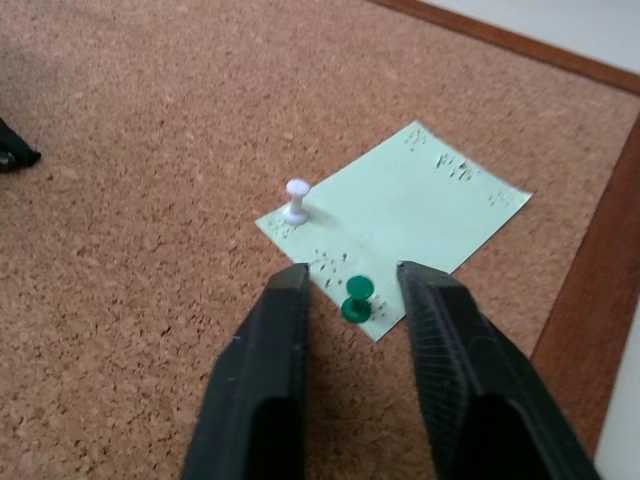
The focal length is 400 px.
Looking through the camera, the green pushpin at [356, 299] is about 4 inches away.
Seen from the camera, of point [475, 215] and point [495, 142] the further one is point [495, 142].
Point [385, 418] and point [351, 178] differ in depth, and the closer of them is point [385, 418].
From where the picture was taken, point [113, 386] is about 3 inches away.
